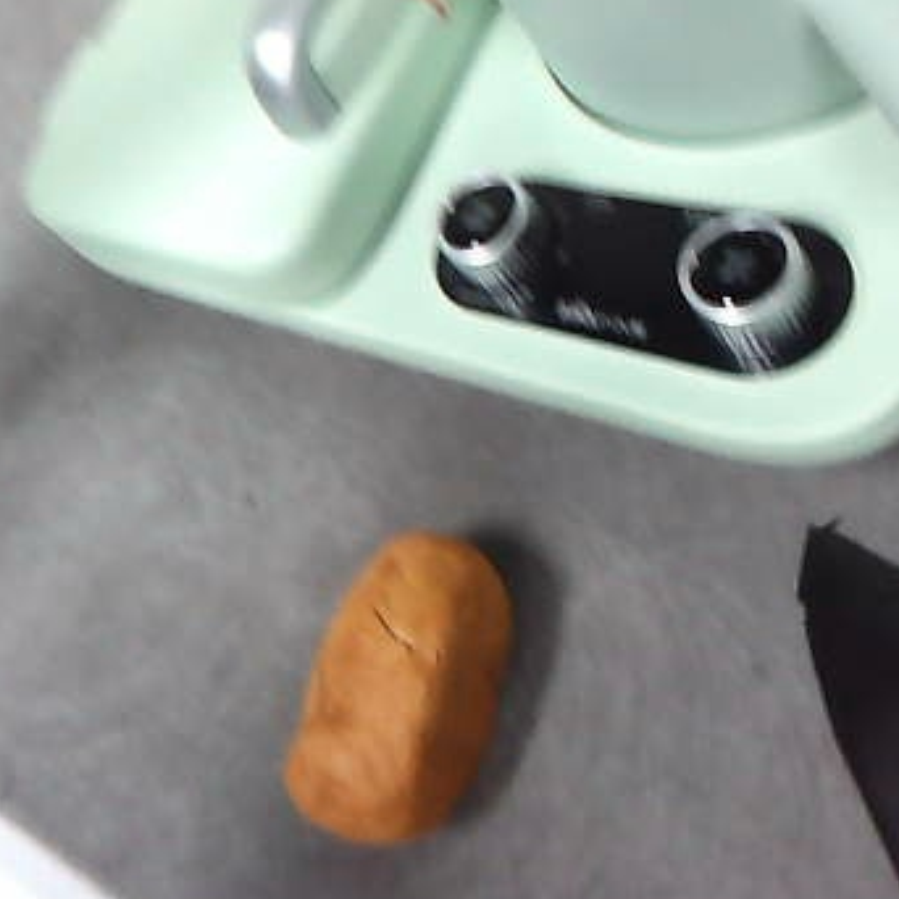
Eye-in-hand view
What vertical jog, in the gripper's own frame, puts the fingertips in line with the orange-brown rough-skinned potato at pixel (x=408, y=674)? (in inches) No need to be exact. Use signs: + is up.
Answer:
-6
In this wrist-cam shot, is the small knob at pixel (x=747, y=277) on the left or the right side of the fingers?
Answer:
right
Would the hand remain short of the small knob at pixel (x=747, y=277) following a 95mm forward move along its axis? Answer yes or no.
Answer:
yes
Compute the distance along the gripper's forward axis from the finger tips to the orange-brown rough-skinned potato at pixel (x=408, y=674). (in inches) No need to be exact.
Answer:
7
